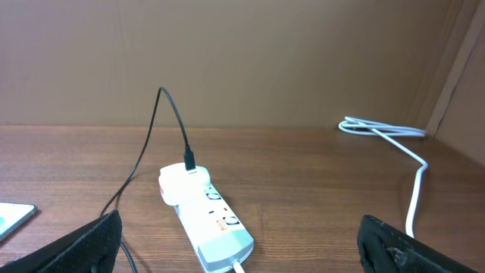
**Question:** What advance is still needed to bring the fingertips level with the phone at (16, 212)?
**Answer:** 18.9 cm

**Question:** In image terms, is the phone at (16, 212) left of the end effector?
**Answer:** yes

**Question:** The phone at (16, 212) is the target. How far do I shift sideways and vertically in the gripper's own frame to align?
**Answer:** left: 31.2 cm, down: 16.6 cm

